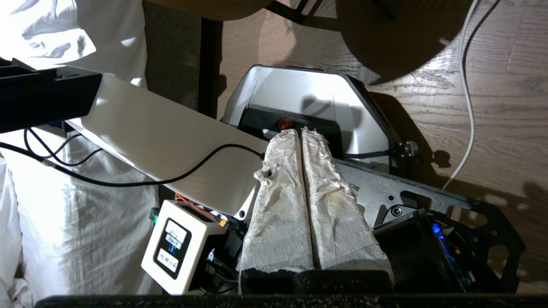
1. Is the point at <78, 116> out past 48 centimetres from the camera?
No.
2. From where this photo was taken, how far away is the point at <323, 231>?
8.0 centimetres.
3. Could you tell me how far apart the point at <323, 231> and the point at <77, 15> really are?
85.3 centimetres.
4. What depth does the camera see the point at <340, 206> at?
8.7 centimetres.
